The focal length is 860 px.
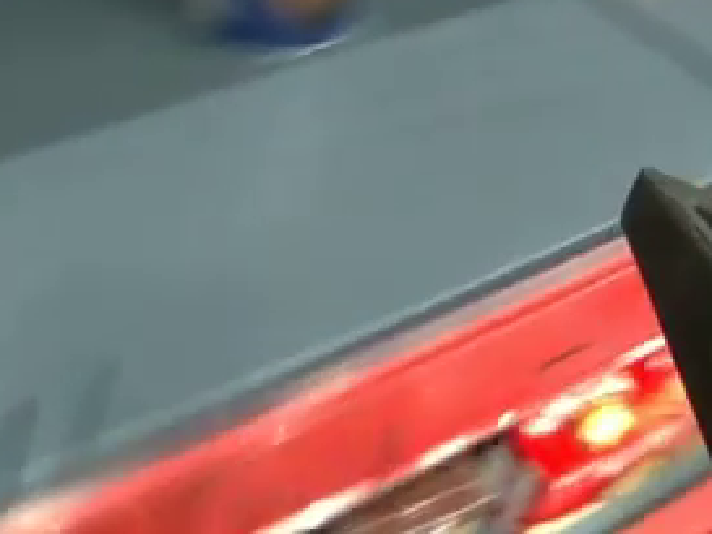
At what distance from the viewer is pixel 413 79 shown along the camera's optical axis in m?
0.314

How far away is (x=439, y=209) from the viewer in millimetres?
270

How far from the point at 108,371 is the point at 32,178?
0.081 m

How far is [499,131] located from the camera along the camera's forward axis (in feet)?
0.980

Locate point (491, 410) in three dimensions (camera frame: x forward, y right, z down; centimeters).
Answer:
(26.8, 4.0, 4.3)

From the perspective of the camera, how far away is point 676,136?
0.307 metres

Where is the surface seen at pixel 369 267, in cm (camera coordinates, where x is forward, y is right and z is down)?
(25.2, 0.3, 0.0)

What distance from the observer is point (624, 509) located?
0.641 metres

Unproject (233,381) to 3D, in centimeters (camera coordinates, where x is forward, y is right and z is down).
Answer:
(22.2, -3.2, 3.0)

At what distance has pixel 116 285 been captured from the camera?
0.239 meters

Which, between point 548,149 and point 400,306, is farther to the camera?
point 548,149

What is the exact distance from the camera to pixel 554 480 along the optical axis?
547mm

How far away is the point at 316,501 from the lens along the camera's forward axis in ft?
0.810

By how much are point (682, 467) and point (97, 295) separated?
53.1cm

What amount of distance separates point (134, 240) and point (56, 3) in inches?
5.42

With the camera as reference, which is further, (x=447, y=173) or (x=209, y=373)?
(x=447, y=173)

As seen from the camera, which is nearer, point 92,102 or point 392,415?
point 392,415

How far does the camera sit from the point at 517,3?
0.354m

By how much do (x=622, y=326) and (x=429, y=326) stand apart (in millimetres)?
75

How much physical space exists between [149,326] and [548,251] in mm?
118

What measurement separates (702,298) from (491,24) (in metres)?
0.251
